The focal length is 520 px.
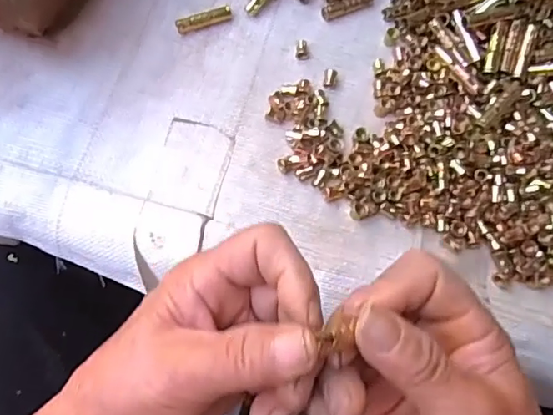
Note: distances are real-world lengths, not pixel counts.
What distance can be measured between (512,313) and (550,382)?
0.143 ft

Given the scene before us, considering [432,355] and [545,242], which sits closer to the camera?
[432,355]

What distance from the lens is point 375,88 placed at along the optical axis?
1.156 ft

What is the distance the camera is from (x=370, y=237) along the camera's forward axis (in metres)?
0.328

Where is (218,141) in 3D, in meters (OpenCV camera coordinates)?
(-0.038, -0.043, 0.331)

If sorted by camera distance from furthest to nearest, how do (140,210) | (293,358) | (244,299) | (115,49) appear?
(115,49) > (140,210) > (244,299) > (293,358)

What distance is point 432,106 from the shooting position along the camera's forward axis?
34.8 centimetres

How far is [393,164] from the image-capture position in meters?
0.330

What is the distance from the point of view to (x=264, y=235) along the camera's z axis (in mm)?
215

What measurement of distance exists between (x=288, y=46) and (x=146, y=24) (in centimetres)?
10.1

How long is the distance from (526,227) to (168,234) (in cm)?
21.8

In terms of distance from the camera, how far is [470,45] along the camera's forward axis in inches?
14.09

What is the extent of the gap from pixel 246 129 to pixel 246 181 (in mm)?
36

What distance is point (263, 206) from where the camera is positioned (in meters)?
0.324

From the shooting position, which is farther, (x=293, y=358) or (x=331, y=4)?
(x=331, y=4)

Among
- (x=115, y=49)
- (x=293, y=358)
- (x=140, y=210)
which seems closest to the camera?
(x=293, y=358)

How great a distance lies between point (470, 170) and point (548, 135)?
6.3cm

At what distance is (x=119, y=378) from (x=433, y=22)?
0.299 m

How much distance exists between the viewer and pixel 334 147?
13.14 inches

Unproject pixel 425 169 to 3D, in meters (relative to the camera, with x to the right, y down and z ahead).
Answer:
(0.093, -0.024, 0.332)

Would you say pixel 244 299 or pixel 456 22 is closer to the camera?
pixel 244 299

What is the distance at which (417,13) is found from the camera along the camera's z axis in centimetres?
36.0

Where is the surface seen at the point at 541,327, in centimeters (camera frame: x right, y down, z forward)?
(15.1, 6.8, 31.9)
